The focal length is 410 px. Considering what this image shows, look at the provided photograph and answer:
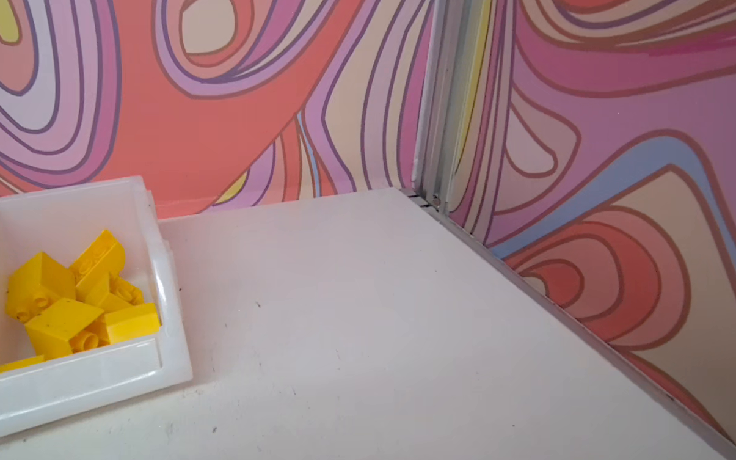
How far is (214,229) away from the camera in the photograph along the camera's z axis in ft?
1.36

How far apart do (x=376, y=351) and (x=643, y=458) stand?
14.2 cm

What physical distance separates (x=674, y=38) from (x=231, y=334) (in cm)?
33.9

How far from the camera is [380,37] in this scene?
49.6 cm

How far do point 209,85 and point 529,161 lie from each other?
0.33 m

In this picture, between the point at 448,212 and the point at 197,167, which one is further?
the point at 448,212

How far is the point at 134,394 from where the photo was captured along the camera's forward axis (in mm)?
193

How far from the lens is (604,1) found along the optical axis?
1.193ft

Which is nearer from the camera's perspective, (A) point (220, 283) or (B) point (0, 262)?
(B) point (0, 262)

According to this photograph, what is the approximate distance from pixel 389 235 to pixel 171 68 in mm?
282

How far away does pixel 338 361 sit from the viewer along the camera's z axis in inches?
10.51

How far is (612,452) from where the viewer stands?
0.770 feet

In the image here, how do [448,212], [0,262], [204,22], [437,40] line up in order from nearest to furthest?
[0,262] → [204,22] → [437,40] → [448,212]

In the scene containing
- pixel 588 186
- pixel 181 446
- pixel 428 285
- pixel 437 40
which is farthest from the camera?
pixel 437 40

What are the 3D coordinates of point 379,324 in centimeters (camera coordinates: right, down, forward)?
(0.5, 6.6, 30.5)

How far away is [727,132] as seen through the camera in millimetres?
302

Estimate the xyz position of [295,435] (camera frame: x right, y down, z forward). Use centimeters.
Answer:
(-4.0, 10.6, 21.4)

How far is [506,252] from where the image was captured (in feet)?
1.61

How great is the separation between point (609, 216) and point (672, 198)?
0.152 feet

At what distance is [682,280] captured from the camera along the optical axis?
0.33m

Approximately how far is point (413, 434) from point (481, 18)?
1.354ft

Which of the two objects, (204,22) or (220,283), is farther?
(204,22)

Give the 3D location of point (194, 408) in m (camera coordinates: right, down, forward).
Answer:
(-0.102, 0.099, 0.219)
